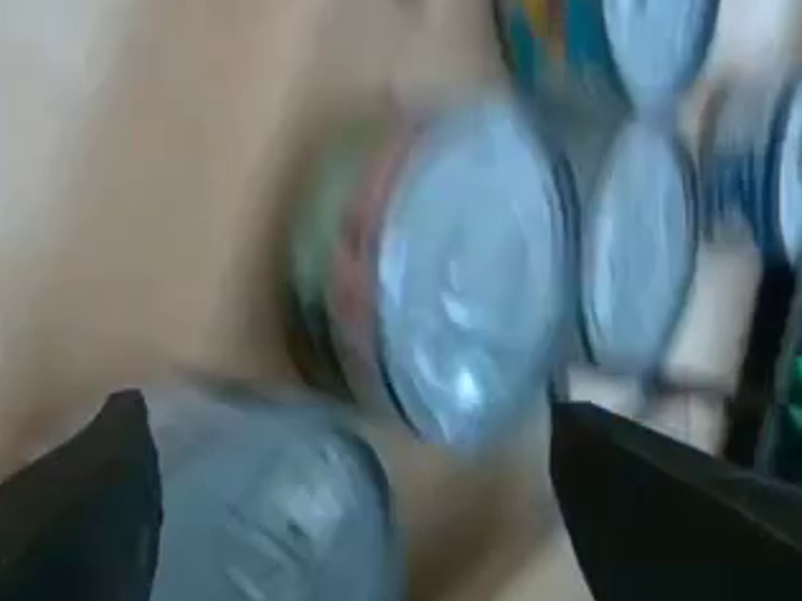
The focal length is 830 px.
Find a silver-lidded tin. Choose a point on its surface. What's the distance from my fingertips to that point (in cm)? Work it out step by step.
Where the fingertips would meet: at (378, 435), depth ≈ 10.9 cm
Silver-lidded tin: at (435, 214), depth ≈ 17.9 cm
Ahead = object depth − fingertip depth = 17.9 − 10.9 = 7.0 cm
Right of the fingertips ≈ 1.9 cm
Down from the fingertips ≈ -3.6 cm
Straight-line distance = √(ahead² + right² + down²) = √(7.0² + 1.9² + (-3.6)²) = 8.1 cm
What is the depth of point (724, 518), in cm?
7.3
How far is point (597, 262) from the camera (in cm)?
23.6
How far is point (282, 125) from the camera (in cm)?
18.5
